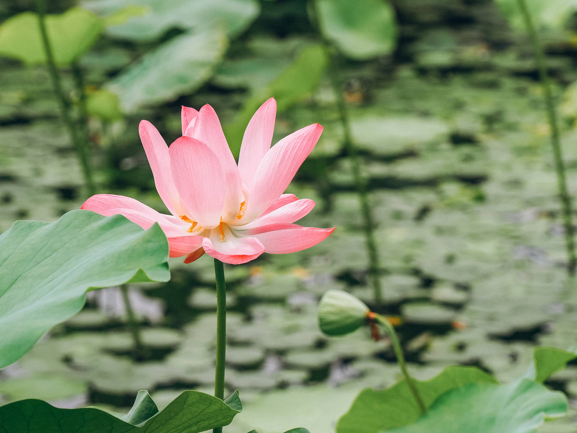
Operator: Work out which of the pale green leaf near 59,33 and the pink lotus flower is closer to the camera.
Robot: the pink lotus flower
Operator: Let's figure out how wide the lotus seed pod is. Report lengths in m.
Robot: 0.06m
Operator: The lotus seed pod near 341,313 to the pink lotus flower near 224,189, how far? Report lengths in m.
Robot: 0.37m
